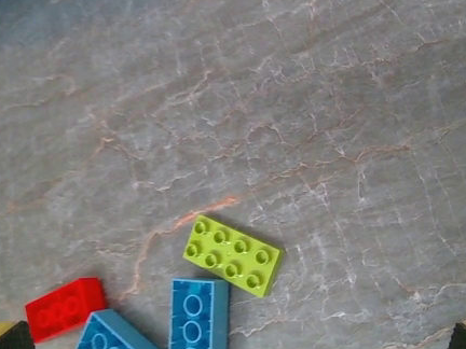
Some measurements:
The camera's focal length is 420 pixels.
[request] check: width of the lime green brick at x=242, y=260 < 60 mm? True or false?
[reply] True
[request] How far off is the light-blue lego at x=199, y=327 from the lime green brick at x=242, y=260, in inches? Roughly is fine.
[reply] 2 in
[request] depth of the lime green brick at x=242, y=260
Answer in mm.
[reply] 265 mm
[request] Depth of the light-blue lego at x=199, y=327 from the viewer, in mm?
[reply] 258 mm
